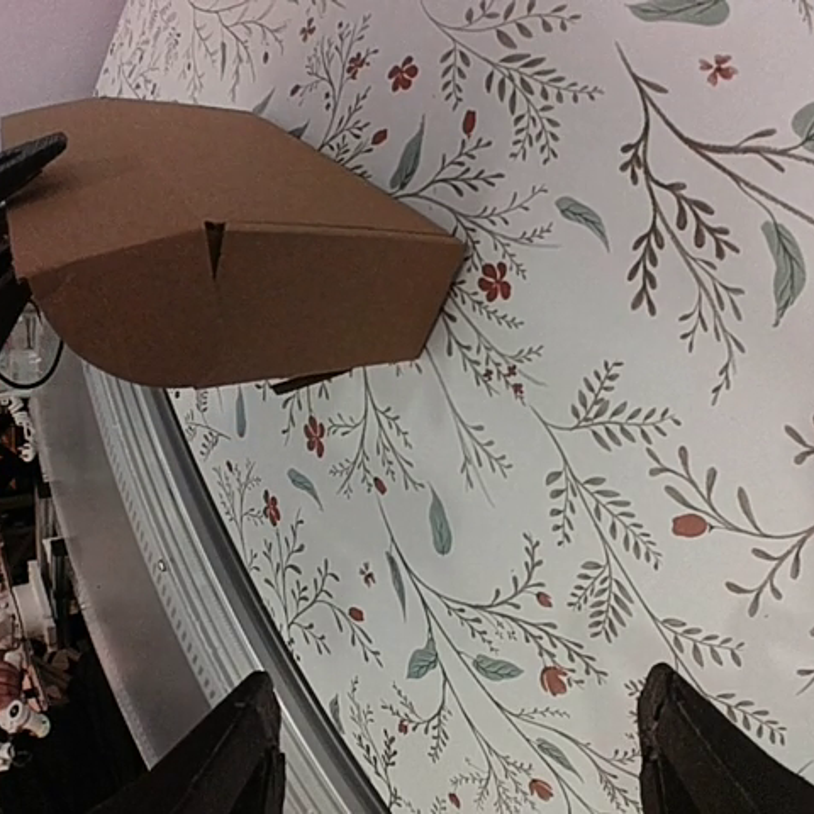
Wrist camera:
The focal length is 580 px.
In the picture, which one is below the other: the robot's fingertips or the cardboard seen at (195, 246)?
the robot's fingertips

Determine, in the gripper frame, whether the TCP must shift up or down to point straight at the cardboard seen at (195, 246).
up

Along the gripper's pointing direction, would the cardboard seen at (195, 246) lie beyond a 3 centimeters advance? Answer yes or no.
yes

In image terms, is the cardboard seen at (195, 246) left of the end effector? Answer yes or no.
yes

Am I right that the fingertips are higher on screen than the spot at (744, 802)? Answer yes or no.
yes

